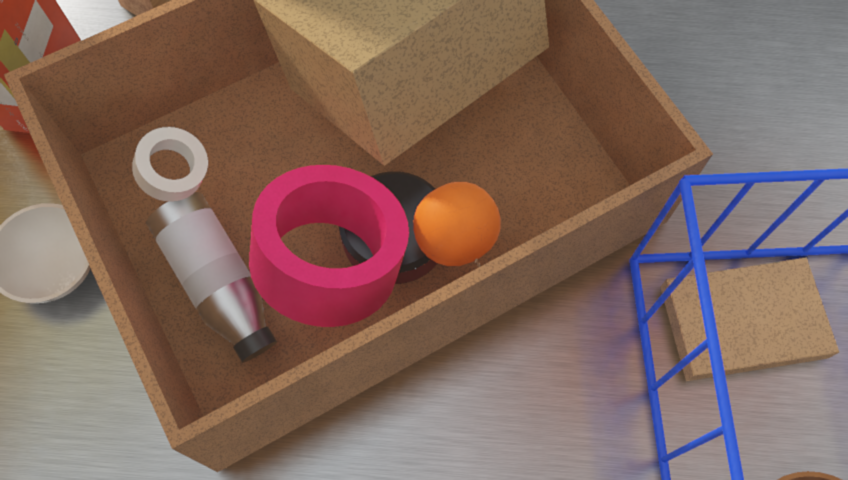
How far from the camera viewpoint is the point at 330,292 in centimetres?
55.5

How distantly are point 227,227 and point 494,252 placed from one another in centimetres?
21.6

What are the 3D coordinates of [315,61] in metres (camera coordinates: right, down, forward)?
(-0.076, -0.124, 0.594)

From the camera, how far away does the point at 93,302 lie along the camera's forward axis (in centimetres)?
66.8

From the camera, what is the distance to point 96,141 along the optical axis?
2.326ft

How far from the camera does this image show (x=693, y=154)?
22.89 inches

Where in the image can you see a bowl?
(40,255)

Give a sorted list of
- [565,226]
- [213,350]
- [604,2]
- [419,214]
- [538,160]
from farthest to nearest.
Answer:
1. [604,2]
2. [538,160]
3. [213,350]
4. [419,214]
5. [565,226]

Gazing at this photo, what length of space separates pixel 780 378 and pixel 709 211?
143 millimetres

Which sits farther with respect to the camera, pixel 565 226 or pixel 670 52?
pixel 670 52

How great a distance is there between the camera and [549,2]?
67.6 centimetres

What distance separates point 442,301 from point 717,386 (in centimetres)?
17.2

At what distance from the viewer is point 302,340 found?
65.4 cm

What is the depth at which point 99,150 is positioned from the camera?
0.714 meters

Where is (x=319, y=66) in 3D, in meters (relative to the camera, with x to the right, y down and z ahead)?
(-0.073, -0.121, 0.594)

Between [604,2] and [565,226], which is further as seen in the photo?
[604,2]

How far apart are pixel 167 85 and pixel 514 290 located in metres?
0.329

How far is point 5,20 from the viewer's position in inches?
25.07
